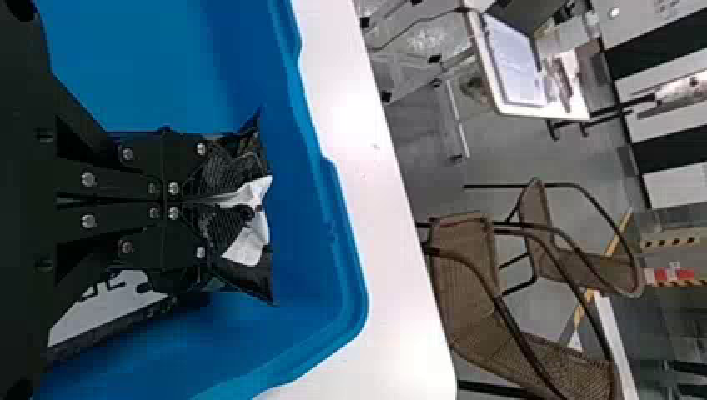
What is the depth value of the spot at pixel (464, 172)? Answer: approx. 221.2 cm
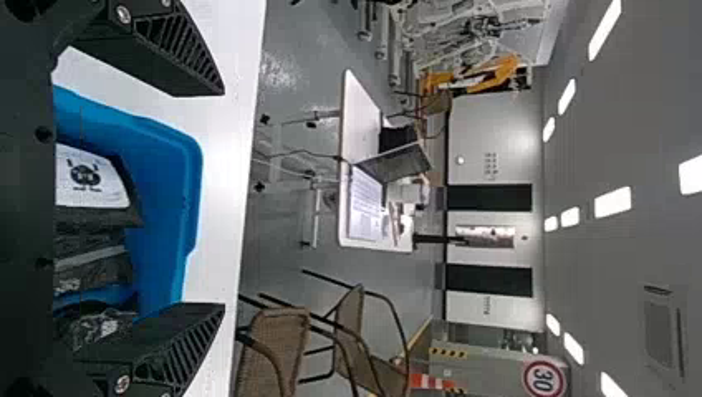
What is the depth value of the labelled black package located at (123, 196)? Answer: approx. 33.3 cm
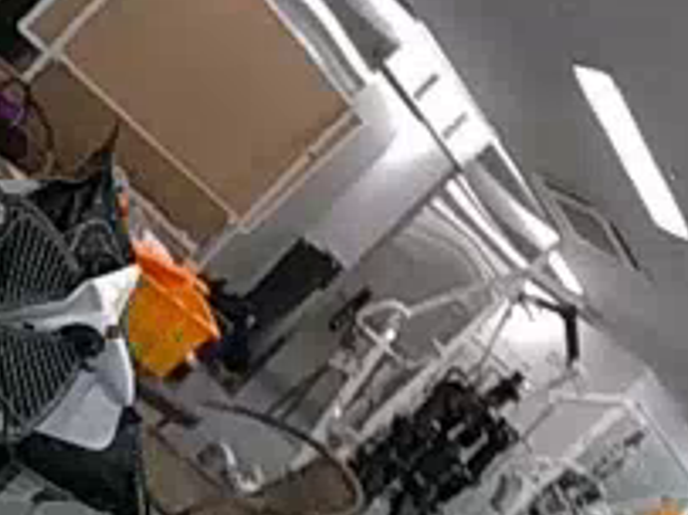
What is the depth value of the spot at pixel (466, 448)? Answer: approx. 314.4 cm
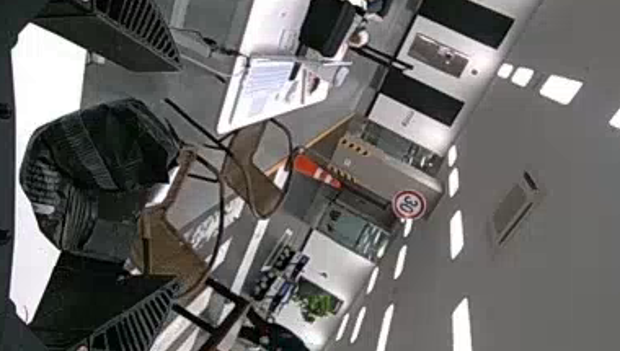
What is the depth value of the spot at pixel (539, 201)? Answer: approx. 344.0 cm
